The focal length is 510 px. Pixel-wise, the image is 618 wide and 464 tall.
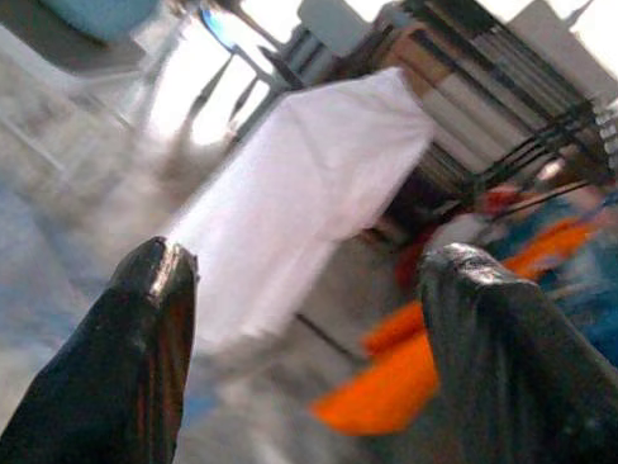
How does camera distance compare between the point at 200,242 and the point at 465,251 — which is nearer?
the point at 465,251

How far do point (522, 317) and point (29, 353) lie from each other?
0.990 meters

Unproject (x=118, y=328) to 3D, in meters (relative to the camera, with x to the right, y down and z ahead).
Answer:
(-0.025, 0.013, 0.066)

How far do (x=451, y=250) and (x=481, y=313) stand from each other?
28mm

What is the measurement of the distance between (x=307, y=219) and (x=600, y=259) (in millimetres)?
642

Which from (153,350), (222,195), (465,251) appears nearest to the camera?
(153,350)

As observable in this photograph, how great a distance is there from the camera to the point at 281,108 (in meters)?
0.756

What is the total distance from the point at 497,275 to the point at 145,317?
5.4 centimetres

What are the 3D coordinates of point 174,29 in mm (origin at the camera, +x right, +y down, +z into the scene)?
(-274, -411, 1023)

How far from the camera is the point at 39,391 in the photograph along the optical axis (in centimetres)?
5.9

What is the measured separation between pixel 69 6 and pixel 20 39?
0.152 m

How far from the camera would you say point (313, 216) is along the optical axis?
0.897 m

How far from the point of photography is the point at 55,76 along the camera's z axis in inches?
34.41

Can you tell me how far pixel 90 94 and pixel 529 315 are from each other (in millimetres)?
1011

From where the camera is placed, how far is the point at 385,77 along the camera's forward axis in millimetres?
823

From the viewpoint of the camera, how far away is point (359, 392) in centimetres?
87.8

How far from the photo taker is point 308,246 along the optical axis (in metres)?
0.956

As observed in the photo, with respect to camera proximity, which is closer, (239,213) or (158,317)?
(158,317)

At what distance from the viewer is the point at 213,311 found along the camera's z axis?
36.13 inches

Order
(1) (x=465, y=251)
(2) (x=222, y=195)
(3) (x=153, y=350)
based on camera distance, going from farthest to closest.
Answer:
(2) (x=222, y=195), (1) (x=465, y=251), (3) (x=153, y=350)

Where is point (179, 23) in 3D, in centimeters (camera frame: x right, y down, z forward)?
(-26.3, -42.3, 102.4)

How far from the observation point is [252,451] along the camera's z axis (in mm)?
1009

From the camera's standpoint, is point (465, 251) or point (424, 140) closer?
point (465, 251)
